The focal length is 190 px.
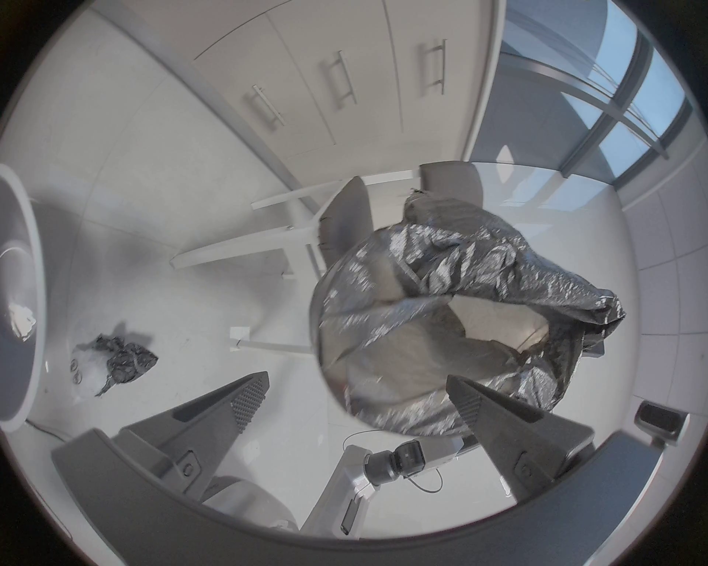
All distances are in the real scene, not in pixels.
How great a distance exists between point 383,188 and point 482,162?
1.067 metres

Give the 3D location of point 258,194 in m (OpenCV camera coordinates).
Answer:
(-0.379, -0.358, 0.671)

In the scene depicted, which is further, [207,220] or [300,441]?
[300,441]

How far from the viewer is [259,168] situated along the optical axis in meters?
0.661

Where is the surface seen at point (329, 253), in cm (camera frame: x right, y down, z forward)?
(-3.2, -4.0, 24.9)

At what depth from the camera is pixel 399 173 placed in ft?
1.649

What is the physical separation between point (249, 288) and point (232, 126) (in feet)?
1.940

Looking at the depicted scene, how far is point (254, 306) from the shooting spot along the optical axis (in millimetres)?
660

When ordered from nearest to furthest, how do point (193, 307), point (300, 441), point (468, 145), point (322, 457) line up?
point (193, 307)
point (468, 145)
point (300, 441)
point (322, 457)

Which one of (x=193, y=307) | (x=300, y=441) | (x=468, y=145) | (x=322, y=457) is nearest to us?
(x=193, y=307)

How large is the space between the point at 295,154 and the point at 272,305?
59.6 cm

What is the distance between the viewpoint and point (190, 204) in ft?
1.300

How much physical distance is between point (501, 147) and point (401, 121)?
116.4 cm

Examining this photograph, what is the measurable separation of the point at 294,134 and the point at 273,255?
1.577 ft

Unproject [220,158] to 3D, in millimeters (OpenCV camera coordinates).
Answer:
(-431, -407, 470)

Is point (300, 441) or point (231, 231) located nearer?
point (231, 231)

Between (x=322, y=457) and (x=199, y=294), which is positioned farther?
(x=322, y=457)

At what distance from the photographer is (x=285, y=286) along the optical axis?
85.7 cm

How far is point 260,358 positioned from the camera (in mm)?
665

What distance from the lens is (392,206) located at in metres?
0.962

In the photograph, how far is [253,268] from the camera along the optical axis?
0.660 m

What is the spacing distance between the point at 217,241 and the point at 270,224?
29.3 centimetres

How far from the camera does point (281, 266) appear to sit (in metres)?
0.829
